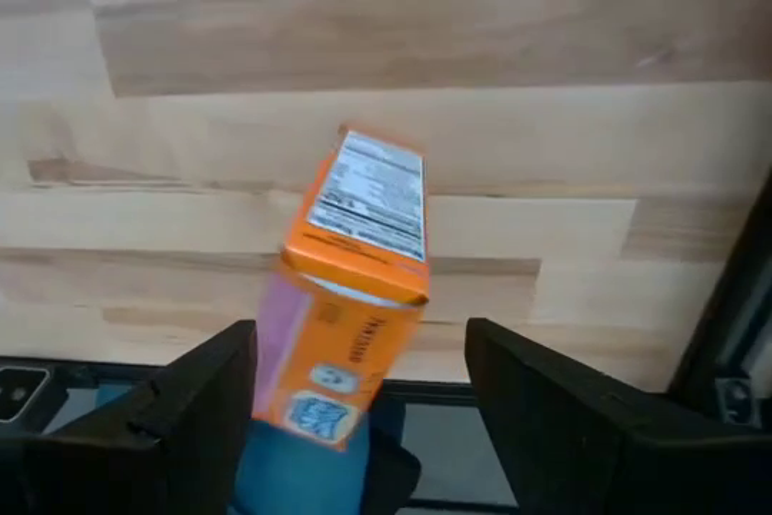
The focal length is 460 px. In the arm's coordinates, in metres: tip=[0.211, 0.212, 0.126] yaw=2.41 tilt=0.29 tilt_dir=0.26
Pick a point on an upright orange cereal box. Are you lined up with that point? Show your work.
Upright orange cereal box: at (349, 292)
Where the gripper would land: (373, 296)
Offset right in the picture ≈ -0.007 m
Offset up in the picture ≈ 0.000 m
Picture right, in the arm's axes = (cos(yaw), sin(yaw)) = (cos(2.41), sin(2.41)) = (-0.744, 0.668)
Picture up, in the arm's axes = (-sin(yaw), cos(yaw)) = (-0.668, -0.744)
Move = offset right * picture right + offset up * picture up = -0.007 * (-0.744, 0.668) + 0.000 * (-0.668, -0.744) = (0.005, -0.005) m
New position = tip + move = (0.211, 0.212) + (0.005, -0.005) = (0.216, 0.207) m
Length of the move = sqrt(0.005^2 + (-0.005)^2) = 0.007 m
Lined up (within 0.02 m)? 0.007 < 0.02, so yes
